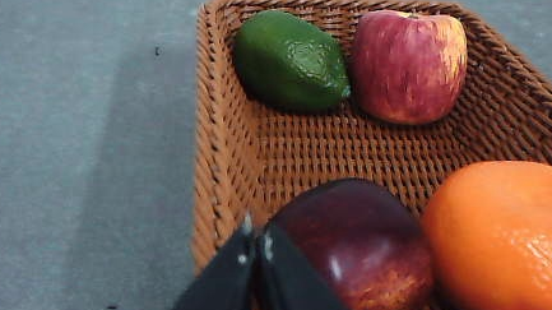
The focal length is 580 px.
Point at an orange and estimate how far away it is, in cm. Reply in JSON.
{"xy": [527, 245], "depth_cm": 21.1}
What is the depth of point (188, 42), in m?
0.487
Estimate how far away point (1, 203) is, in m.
0.307
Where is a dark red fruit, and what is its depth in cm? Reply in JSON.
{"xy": [361, 251], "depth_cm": 20.1}
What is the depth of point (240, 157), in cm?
28.5
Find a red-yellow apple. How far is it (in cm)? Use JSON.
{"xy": [409, 66], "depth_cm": 33.6}
